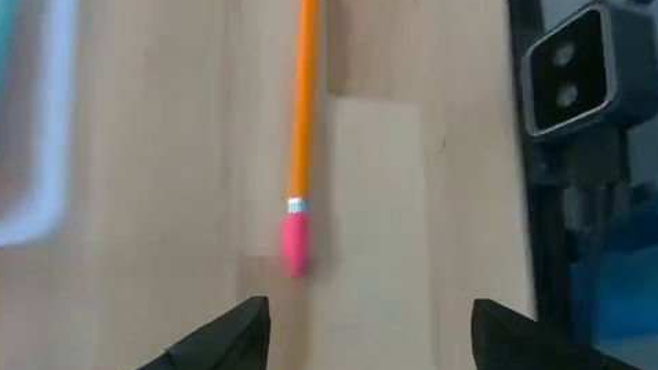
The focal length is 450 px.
lateral move to align with the long orange pencil near 297,225:
left: 0.03 m
the long orange pencil near 297,225 depth along approach from the jaw tips:
0.08 m
